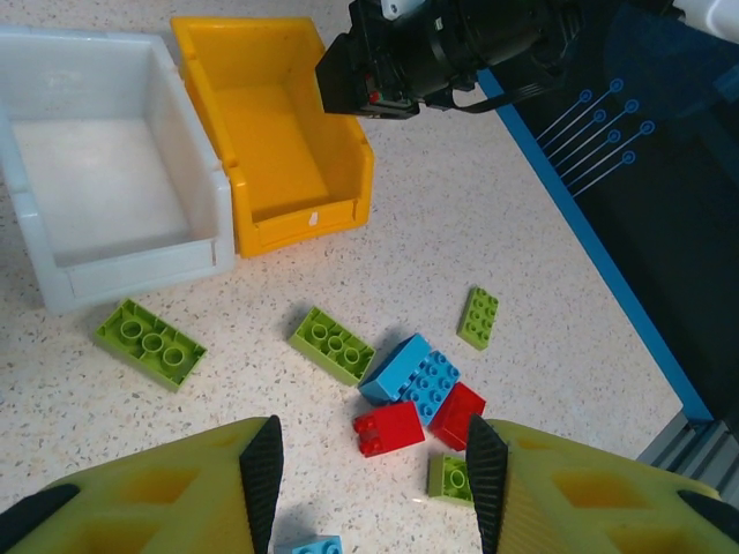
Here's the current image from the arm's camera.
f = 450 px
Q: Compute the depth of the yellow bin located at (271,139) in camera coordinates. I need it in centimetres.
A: Maybe 43.3 cm.
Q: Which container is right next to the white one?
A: The yellow-orange bin
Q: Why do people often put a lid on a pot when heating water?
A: A lid keeps heat in, so the water boils faster and uses less energy.
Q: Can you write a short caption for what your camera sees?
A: Colorful toy bricks lie scattered on a speckled surface near two empty bins.
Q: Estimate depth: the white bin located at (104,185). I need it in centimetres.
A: The camera is 34.7 cm from the white bin located at (104,185).
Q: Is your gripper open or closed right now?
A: My gripper is open, with its two fingers apart.
